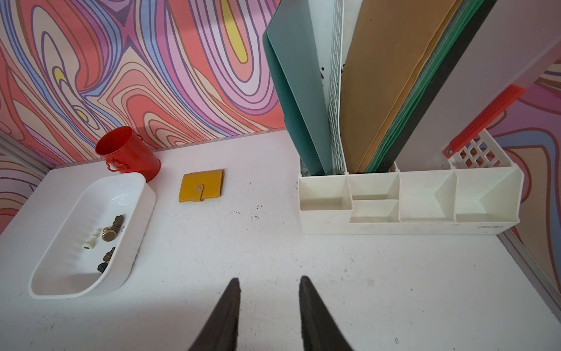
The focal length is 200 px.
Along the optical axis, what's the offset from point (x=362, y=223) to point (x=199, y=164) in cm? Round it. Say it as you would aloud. Twenty-one centimetres
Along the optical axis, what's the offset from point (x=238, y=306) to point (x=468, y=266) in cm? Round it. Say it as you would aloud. Twenty-three centimetres
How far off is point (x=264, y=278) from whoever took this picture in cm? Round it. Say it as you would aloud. Thirty-five centimetres
